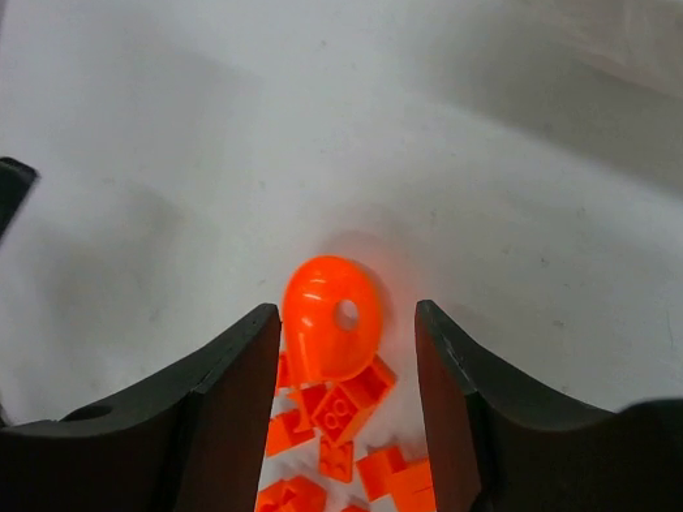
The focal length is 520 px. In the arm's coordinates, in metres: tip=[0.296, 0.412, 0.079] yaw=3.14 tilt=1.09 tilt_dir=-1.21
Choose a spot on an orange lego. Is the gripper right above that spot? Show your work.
Orange lego: at (383, 463)
Spot straight below the gripper: (430, 308)
Offset right in the image ~ -0.020 m
Offset up in the image ~ -0.058 m
Image right, in the arm's axes = (cos(yaw), sin(yaw)) = (cos(3.14), sin(3.14)) = (-1.000, 0.002)
Image up, in the arm's axes = (-sin(yaw), cos(yaw)) = (-0.002, -1.000)
Move = offset right * image right + offset up * image up = -0.020 * (-1.000, 0.002) + (-0.058) * (-0.002, -1.000) = (0.020, 0.058) m
Target = tip + move = (0.296, 0.412) + (0.020, 0.058) = (0.316, 0.470) m
Distance to move = sqrt(0.020**2 + 0.058**2) = 0.061 m
Lined up (within 0.02 m)? 0.061 >= 0.02, so no
